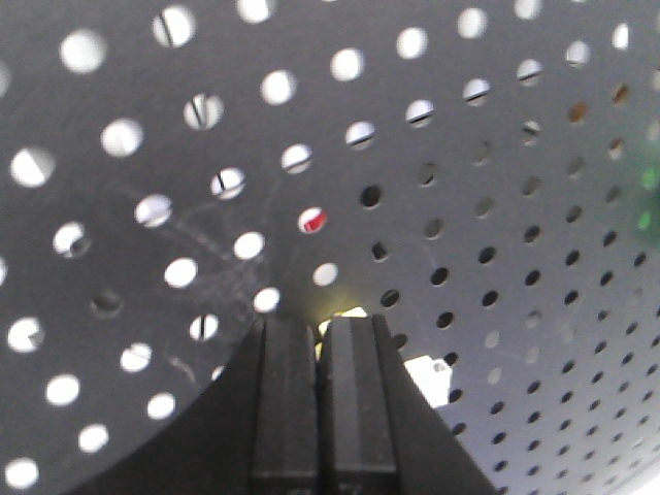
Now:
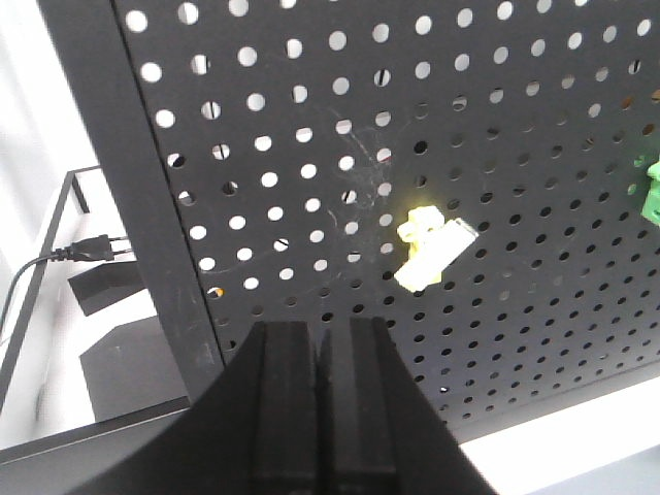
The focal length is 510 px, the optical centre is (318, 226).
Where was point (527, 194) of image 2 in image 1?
[500, 258]
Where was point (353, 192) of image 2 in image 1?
[210, 318]
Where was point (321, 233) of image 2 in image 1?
[168, 400]
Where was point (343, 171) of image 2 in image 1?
[180, 289]
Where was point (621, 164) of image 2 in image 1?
[626, 187]
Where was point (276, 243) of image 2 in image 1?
[84, 438]
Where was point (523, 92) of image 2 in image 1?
[461, 100]
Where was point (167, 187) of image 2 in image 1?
out of view
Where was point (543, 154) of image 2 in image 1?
[513, 193]
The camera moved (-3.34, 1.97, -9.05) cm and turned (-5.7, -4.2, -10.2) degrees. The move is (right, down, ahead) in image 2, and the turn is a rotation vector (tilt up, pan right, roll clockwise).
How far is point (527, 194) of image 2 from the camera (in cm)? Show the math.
In image 1: (500, 258)
Lens distortion: small
With the camera's turn undone = (500, 258) rotated by (5.7, 4.2, 10.2) degrees = (538, 244)
Shift in y = 244 − 194 = 50 px
Pixels from centre = 244 − 226 = 18 px
Depth = (focal length × move down − pixels from centre × move ahead) ÷ shift = (510 × 1.97 − 18 × (-9.05)) ÷ 50 = (1004.7 − (-162.9)) ÷ 50 = 1167.6 ÷ 50 = 23.4 cm
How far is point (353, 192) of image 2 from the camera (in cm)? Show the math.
In image 1: (210, 318)
Lens distortion: small
With the camera's turn undone = (210, 318) rotated by (5.7, 4.2, 10.2) degrees = (240, 249)
Shift in x = 240 − 353 = -113 px
Pixels from centre = 240 − 318 = -78 px
Depth = (focal length × move right − pixels from centre × move ahead) ÷ shift = (510 × (-3.34) − (-78) × (-9.05)) ÷ (-113) = (-1703.4 − 705.9) ÷ (-113) = -2409.3 ÷ (-113) = 21.3 cm
